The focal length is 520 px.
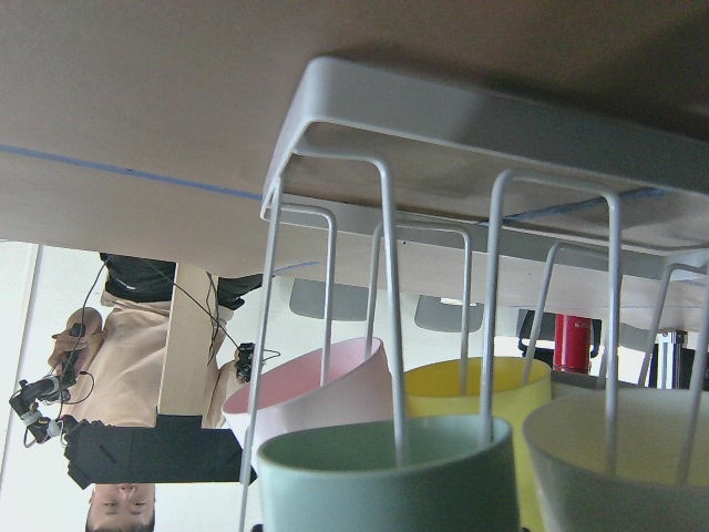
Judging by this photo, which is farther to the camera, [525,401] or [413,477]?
[525,401]

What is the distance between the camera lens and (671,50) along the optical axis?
100 mm

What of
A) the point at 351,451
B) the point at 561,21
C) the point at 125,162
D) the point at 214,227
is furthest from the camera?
the point at 214,227

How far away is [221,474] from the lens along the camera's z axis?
1.211 m

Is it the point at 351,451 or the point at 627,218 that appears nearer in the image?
the point at 351,451

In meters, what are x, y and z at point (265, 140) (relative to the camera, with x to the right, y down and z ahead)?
(-0.030, -0.043, 0.172)

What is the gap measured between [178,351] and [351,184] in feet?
3.626

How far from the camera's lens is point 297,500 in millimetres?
121

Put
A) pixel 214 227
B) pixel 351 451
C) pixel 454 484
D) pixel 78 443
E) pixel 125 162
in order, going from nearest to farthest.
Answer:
pixel 454 484, pixel 351 451, pixel 125 162, pixel 214 227, pixel 78 443

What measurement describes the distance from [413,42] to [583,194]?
4.77 inches

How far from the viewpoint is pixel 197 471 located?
46.95 inches

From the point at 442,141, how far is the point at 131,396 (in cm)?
168.0

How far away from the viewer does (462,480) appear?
0.381ft

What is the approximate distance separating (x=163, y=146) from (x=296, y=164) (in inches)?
1.92

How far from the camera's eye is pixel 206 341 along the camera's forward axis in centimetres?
124.0

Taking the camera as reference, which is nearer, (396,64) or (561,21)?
(561,21)

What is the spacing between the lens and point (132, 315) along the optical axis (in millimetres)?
1604

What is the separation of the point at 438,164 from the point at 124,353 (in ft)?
5.323

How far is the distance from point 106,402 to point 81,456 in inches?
18.90

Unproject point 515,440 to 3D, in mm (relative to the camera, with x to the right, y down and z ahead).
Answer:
(72, 76, 230)

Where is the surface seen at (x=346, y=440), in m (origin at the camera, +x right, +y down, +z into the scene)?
(-0.003, 0.057, 0.171)

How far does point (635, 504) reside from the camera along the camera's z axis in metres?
0.135

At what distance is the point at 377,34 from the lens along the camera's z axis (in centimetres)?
10.5
